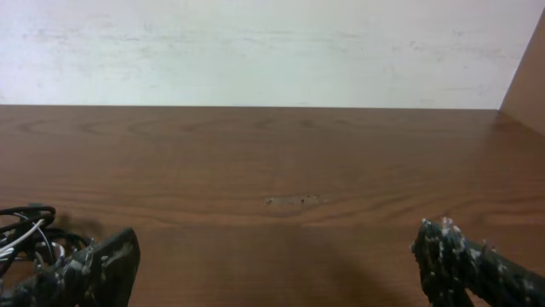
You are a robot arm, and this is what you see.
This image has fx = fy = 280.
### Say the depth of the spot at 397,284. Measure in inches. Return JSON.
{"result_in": 10.2}

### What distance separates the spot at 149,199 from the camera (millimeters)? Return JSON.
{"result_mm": 353}

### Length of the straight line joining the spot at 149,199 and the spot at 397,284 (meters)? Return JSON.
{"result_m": 0.298}

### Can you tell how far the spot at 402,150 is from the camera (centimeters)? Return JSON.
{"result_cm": 46.6}

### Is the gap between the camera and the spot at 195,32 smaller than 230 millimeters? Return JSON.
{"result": false}

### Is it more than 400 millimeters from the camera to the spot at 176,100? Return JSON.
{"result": true}

